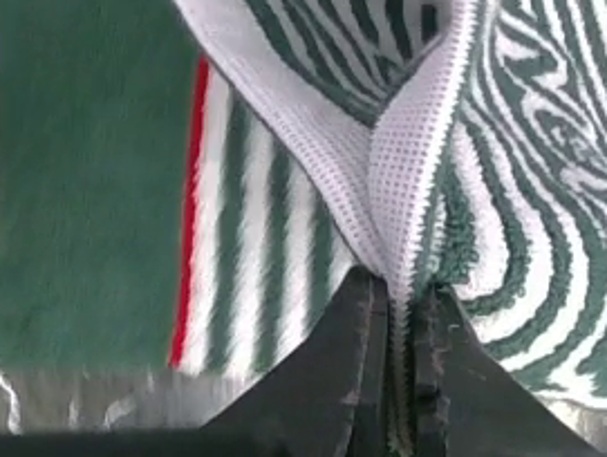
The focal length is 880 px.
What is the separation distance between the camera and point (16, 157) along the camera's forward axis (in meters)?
0.283

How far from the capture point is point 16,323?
29.1 cm

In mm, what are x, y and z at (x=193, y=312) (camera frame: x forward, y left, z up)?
(297, 35, -27)

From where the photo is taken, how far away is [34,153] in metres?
0.284

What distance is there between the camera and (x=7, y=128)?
0.923ft

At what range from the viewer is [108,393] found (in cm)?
30.9

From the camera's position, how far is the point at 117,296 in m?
0.294

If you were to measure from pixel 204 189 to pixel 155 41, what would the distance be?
50 millimetres

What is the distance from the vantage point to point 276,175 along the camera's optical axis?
292mm

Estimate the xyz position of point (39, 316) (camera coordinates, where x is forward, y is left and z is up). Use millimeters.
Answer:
(291, 83, -28)

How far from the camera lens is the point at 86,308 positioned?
293 mm

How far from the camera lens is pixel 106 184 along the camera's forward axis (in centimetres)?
28.7

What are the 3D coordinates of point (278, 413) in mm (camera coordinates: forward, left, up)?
(89, 2, -18)
